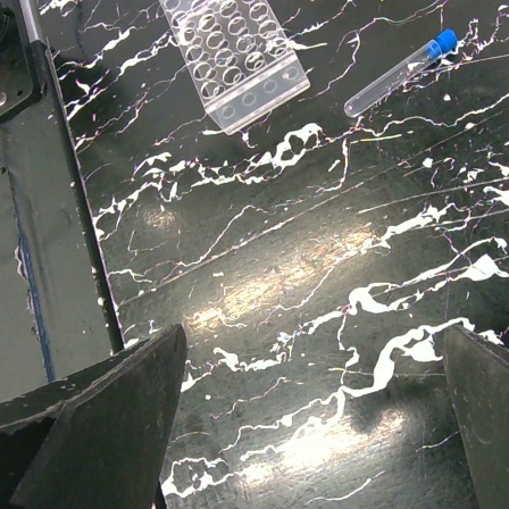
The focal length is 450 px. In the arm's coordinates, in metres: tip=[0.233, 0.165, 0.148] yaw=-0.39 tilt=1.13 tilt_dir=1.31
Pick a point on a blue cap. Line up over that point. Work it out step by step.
Blue cap: pixel (443, 44)
Where the gripper would land: (373, 360)
Offset right in the image ≈ 0.058 m
Offset up in the image ≈ 0.209 m
Image right, in the arm's axes = (cos(yaw), sin(yaw)) = (cos(-0.39), sin(-0.39)) = (0.925, -0.380)
Image up, in the arm's axes = (-sin(yaw), cos(yaw)) = (0.380, 0.925)
Move = offset right · image right + offset up · image up = 0.058 · (0.925, -0.380) + 0.209 · (0.380, 0.925) = (0.133, 0.171) m
Goal = tip + move = (0.233, 0.165) + (0.133, 0.171) = (0.366, 0.336) m
Length of the move = √(0.133² + 0.171²) = 0.217 m
Lined up to begin with (within 0.02 m)? 0.217 ≥ 0.02, so no
